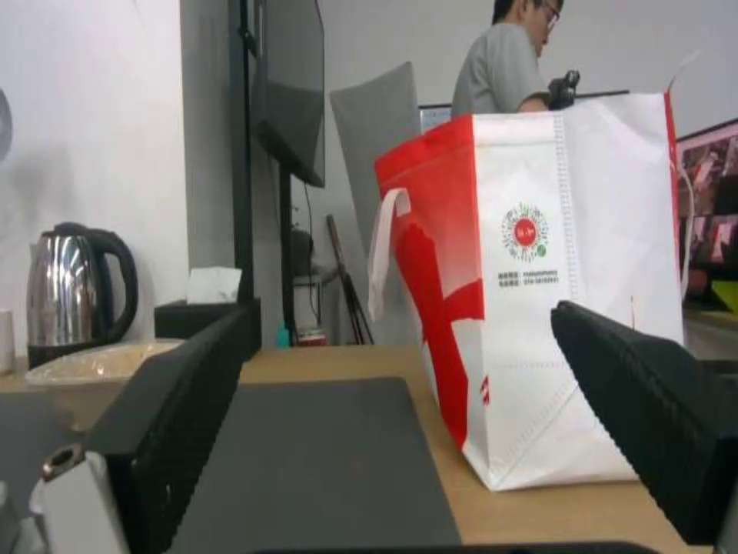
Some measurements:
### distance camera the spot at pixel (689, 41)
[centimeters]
266.4 cm

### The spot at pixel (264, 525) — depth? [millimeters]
332 mm

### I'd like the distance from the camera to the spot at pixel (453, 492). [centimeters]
38.8 cm

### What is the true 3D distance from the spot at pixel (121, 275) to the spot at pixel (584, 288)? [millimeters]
982 mm

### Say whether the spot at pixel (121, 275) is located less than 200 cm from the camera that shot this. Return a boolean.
true

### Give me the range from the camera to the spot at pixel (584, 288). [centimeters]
37.0 cm

